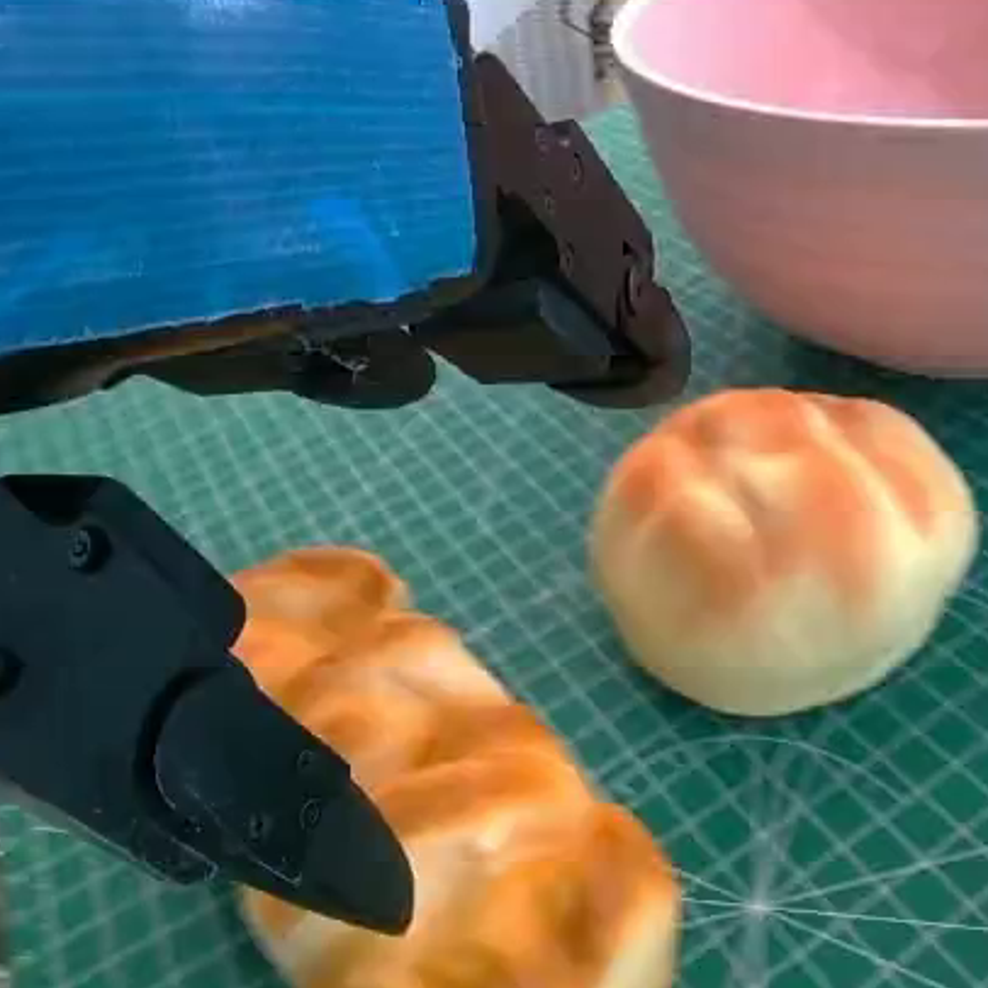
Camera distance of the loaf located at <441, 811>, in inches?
I'd estimate 5.7 in.
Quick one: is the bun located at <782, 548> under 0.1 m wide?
Yes
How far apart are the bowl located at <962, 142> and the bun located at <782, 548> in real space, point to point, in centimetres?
Estimated: 8.6 cm.
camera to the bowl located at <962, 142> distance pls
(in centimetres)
It's about 18.2 cm away.
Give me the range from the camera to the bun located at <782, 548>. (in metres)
0.180 m from the camera.
